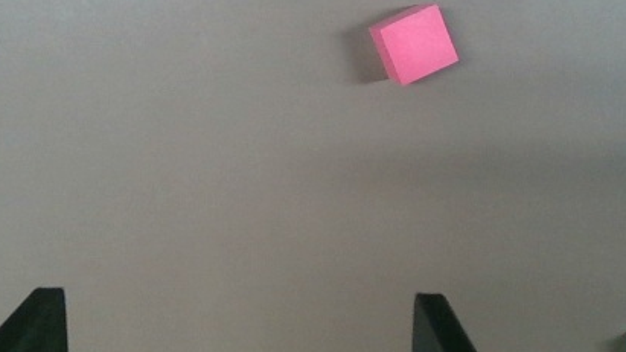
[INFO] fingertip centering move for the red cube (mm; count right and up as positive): +139, +82
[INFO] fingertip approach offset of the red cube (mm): 405
